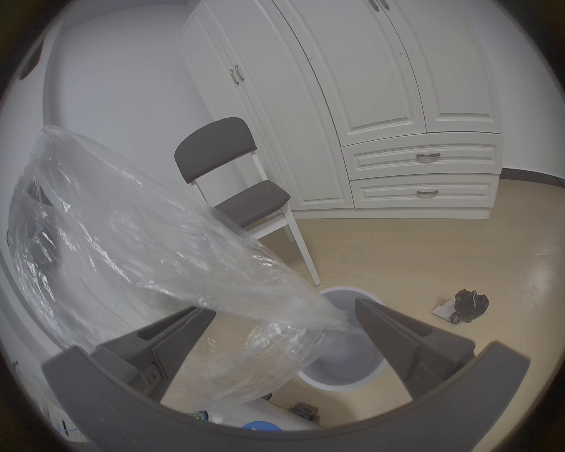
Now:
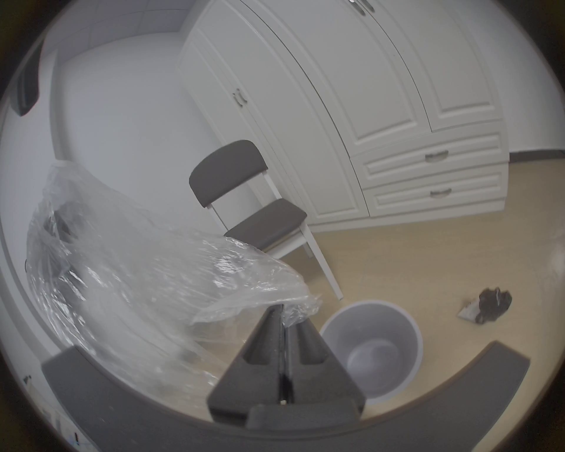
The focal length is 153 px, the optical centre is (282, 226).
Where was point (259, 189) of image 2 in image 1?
[246, 169]
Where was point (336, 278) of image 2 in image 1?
[315, 265]
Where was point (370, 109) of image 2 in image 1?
[368, 101]
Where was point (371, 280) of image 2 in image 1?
[349, 269]
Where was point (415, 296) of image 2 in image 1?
[390, 289]
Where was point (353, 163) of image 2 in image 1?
[344, 153]
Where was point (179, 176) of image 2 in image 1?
[165, 150]
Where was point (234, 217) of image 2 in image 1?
[219, 196]
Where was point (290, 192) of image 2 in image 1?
[276, 175]
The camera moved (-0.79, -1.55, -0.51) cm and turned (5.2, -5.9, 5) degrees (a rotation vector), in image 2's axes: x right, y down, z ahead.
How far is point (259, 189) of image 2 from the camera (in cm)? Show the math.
Match in image 1: (246, 169)
Lens distortion: small
Without the rotation = (246, 169) rotated by (-5.2, 5.9, -5) degrees = (259, 188)
Parallax in y = 188 - 189 = -1 px, too small to triangulate
Estimated depth ~ 116.4 cm
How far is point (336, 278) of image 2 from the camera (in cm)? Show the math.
Match in image 1: (315, 265)
Lens distortion: small
Without the rotation = (315, 265) rotated by (-5.2, 5.9, -5) degrees = (337, 278)
Parallax in x = 337 - 336 = 1 px, too small to triangulate
Estimated depth ~ 71.3 cm
